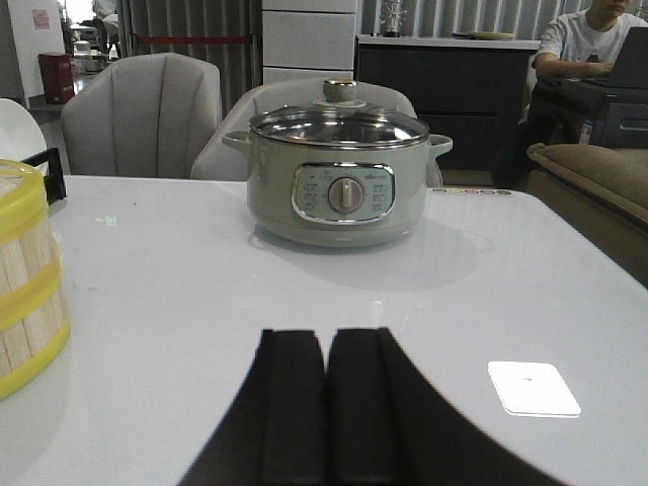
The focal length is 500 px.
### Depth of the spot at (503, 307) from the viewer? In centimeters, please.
Close to 52.4 cm.

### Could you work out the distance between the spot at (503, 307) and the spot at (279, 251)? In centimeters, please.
I get 27.1 cm.

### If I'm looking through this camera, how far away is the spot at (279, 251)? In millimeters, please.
630 mm.

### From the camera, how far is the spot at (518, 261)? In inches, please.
Looks like 24.7 in.

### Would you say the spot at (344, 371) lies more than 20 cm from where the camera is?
no

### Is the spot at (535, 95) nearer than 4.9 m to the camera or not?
yes

